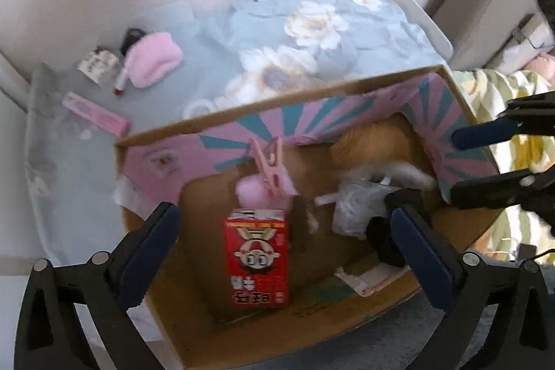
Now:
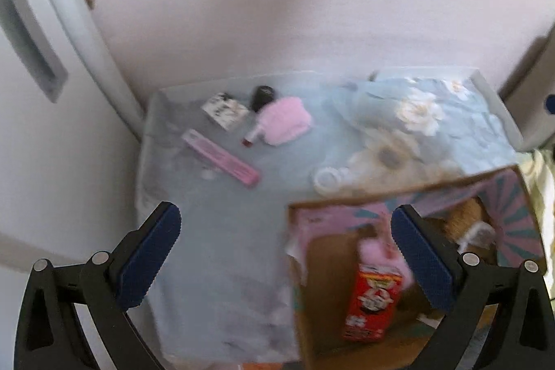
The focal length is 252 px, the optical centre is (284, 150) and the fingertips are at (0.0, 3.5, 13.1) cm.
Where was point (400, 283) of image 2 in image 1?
[283, 230]
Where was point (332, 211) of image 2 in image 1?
[172, 144]
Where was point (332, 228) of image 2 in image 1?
[196, 168]
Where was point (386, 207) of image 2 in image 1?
[249, 129]
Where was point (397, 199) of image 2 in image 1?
[260, 116]
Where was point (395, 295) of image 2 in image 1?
[281, 247]
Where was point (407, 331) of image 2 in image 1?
[318, 292]
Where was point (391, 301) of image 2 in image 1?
[276, 255]
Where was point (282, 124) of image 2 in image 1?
[146, 62]
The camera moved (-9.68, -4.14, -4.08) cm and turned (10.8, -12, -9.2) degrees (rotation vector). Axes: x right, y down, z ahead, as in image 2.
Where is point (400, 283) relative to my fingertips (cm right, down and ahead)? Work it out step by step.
Match in image 1: (283, 230)
Lens distortion: too large to triangulate
Depth ~ 22.1 cm
Right of the camera ~ 12.3 cm
Down from the camera ~ 14.2 cm
From the fingertips = (right, down, depth) - fingertips = (12.3, 14.2, 22.1) - (0.0, 3.5, 13.1) = (12.3, 10.7, 9.0) cm
If I closed now, would that point be between the fingertips? no
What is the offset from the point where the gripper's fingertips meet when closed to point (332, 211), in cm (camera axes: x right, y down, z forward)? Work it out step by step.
Match in image 1: (172, 144)
Lens distortion: small
Corrected for the turn = (172, 144) rotated by (-10.8, 12, 9.2) degrees = (228, 178)
Parallax in x = 228 - 332 = -104 px
Pixels from centre = 228 - 284 = -56 px
Depth = (focal length * move right - pixels from centre * move ahead) / parallax = (252 * (-9.68) - (-56) * (-4.08)) / (-104) = (-2439.36 - 228.48) / (-104) = -2667.84 / (-104) = 25.7 cm
Right of the camera ~ 5.1 cm
Down from the camera ~ 6.5 cm
From the fingertips = (right, down, depth) - fingertips = (5.1, 6.5, 25.7) - (0.0, 3.5, 13.1) = (5.1, 3.0, 12.6) cm
If I closed now, would that point be between the fingertips? no
